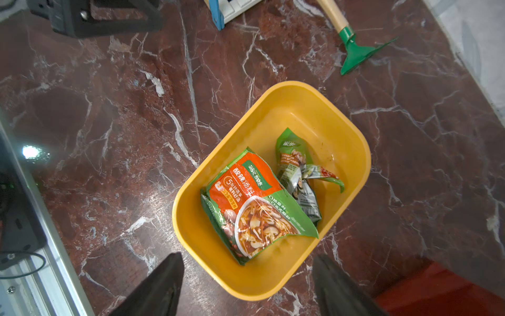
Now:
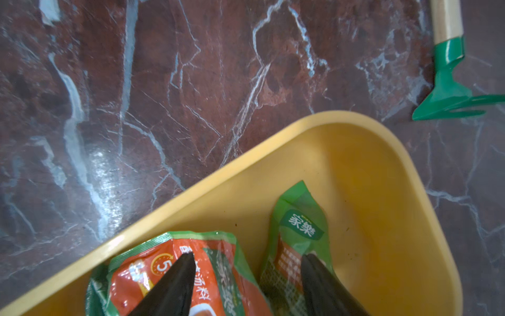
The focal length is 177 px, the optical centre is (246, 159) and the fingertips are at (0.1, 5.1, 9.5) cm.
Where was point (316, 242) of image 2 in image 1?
[296, 146]
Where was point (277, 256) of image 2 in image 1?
[280, 159]
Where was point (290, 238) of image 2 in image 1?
[284, 150]
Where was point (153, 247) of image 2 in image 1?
[222, 175]
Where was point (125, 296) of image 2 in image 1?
[217, 197]
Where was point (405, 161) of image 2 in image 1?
[320, 96]
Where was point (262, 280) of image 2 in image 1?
[278, 173]
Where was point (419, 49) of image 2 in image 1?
[332, 38]
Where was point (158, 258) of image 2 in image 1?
[226, 178]
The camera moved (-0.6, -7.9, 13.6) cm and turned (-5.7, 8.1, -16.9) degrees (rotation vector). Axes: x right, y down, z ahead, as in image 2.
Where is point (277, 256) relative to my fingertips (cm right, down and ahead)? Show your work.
In image 1: (280, 159)
Lens distortion: small
Without the rotation = (280, 159) rotated by (5.7, -8.1, 16.9) degrees = (256, 148)
Shift in y = 148 - 256 = -108 px
Pixels from centre = 148 - 159 = -11 px
Depth = (focal length * move down - pixels from centre * move ahead) / shift = (177 * (-7.9) - (-11) * 13.6) / (-108) = (-1398.3 - (-149.6)) / (-108) = -1248.7 / (-108) = 11.6 cm
Right of the camera ~ 2.0 cm
Down from the camera ~ 5.9 cm
From the fingertips = (right, down, depth) - fingertips = (2.0, 5.9, 11.6) - (0.1, 5.1, 9.5) = (1.9, 0.8, 2.1) cm
Would the fingertips close on that exact spot? maybe
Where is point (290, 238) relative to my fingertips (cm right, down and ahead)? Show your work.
In image 1: (284, 150)
Lens distortion: small
Without the rotation = (284, 150) rotated by (5.7, -8.1, 16.9) degrees = (262, 140)
Shift in y = 140 - 238 = -98 px
Pixels from centre = 140 - 159 = -19 px
Depth = (focal length * move down - pixels from centre * move ahead) / shift = (177 * (-7.9) - (-19) * 13.6) / (-98) = (-1398.3 - (-258.4)) / (-98) = -1139.9 / (-98) = 11.6 cm
Right of the camera ~ 2.8 cm
Down from the camera ~ 4.8 cm
From the fingertips = (right, down, depth) - fingertips = (2.8, 4.8, 11.6) - (0.1, 5.1, 9.5) = (2.7, -0.3, 2.1) cm
Would the fingertips close on that exact spot? no
